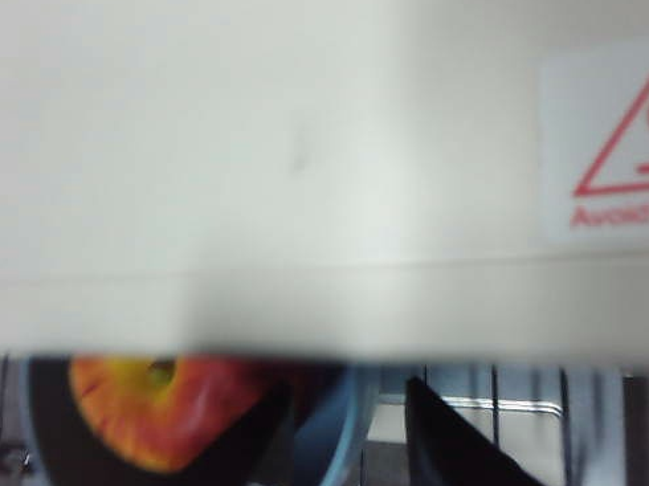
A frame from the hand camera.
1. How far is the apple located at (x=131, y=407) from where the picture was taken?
0.158 m
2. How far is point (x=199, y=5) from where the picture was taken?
0.086 m
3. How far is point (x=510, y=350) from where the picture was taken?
0.061 m
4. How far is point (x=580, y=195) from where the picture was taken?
0.059 m
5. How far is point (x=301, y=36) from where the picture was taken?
0.077 m
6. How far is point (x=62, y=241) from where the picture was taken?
0.093 m
